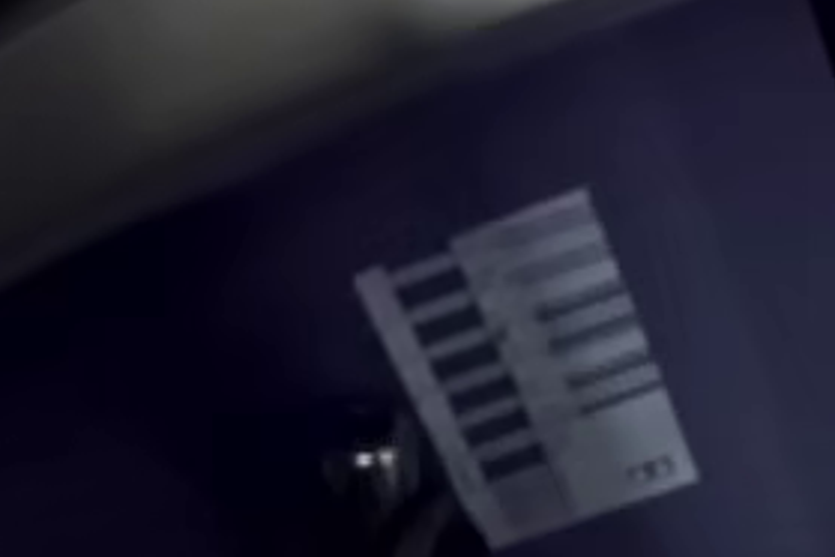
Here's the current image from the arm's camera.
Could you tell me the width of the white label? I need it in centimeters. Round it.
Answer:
4
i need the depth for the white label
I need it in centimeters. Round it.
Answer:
16
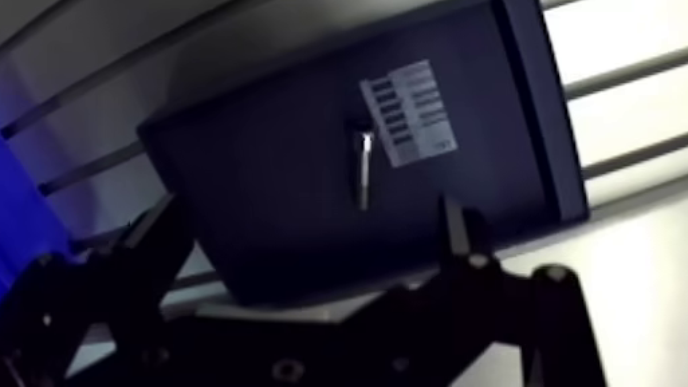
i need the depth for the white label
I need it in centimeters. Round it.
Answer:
25
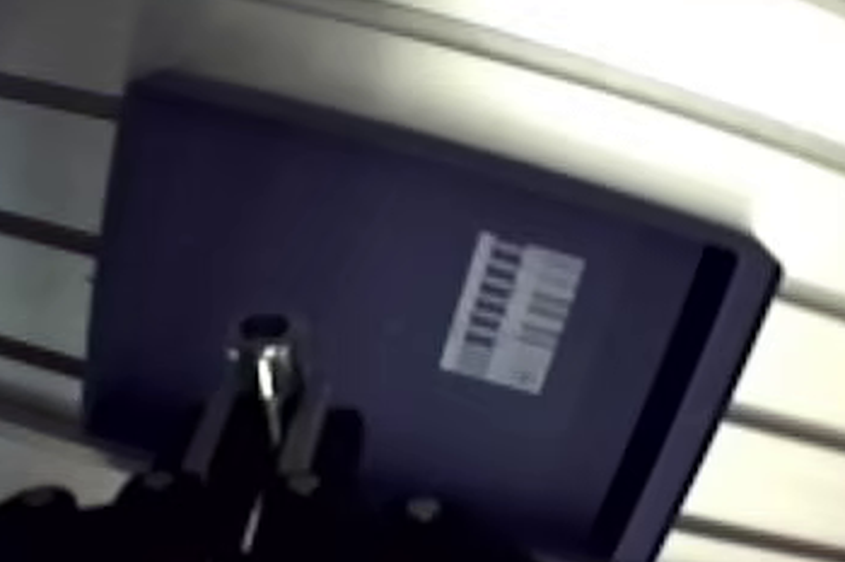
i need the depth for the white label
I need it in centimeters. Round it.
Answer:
30
